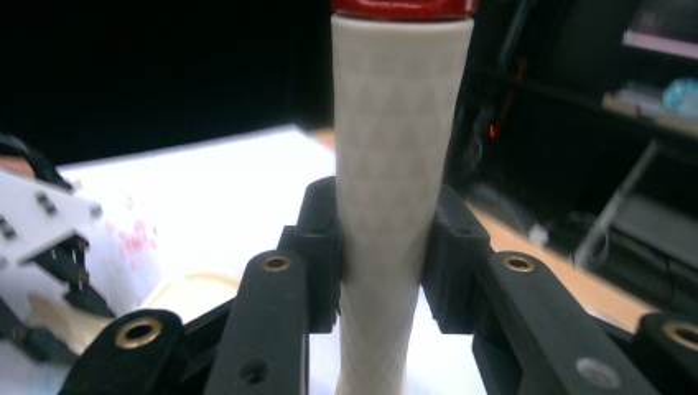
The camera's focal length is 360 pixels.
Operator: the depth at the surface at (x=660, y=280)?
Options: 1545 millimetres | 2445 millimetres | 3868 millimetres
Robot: 1545 millimetres
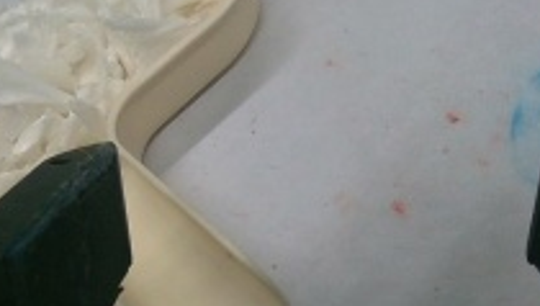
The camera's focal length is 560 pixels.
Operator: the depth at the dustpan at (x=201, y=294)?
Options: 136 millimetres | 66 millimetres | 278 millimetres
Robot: 136 millimetres
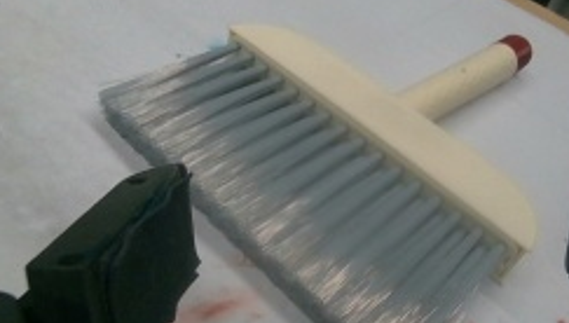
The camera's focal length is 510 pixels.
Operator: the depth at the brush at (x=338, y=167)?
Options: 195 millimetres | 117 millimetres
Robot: 195 millimetres
